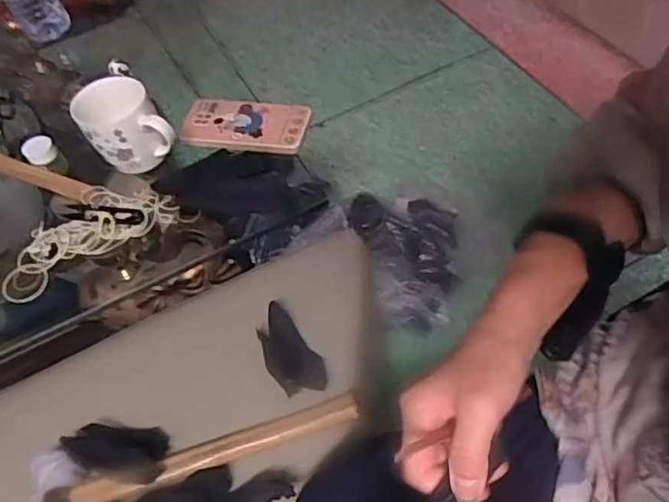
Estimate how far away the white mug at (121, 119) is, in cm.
66.4
